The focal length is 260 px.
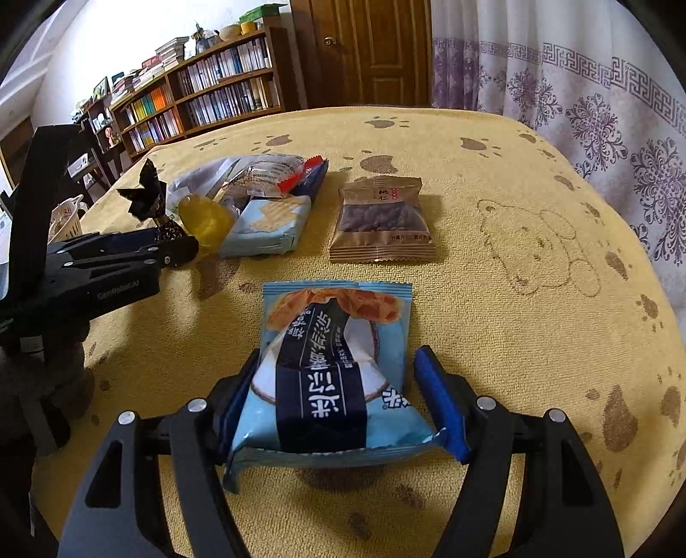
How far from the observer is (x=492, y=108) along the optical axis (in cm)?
65.9

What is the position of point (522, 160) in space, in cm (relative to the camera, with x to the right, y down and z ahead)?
(21.9, -14.7, 23.6)

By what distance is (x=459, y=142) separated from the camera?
267 mm

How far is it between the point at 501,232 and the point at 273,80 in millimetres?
1542

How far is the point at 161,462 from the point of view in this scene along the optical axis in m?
0.089

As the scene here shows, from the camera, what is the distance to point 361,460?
70 millimetres

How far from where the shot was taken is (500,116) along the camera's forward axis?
1.057 ft

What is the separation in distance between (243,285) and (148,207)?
3.38 inches

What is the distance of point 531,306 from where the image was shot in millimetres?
125

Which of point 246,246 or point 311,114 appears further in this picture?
point 311,114

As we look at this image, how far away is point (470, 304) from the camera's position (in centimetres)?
13.2

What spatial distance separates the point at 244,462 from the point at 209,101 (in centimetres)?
190.9

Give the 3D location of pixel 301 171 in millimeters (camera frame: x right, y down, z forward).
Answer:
(-29, -81, 180)

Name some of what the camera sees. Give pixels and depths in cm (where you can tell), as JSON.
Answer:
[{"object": "yellow jelly cup", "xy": [206, 219], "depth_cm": 16.8}, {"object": "light-blue snack packet", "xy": [335, 369], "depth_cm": 8.4}, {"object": "bookshelf", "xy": [206, 95], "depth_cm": 122.1}, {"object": "patterned curtain", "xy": [579, 86]}, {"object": "yellow paw-print cloth", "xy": [536, 215], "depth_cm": 17.3}, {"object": "brown nut packet", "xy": [382, 221], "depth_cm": 16.0}]

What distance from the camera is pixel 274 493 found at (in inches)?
3.30

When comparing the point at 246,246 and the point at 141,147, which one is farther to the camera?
the point at 141,147

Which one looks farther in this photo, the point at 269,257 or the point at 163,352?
the point at 269,257

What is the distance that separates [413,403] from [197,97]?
196.2 centimetres
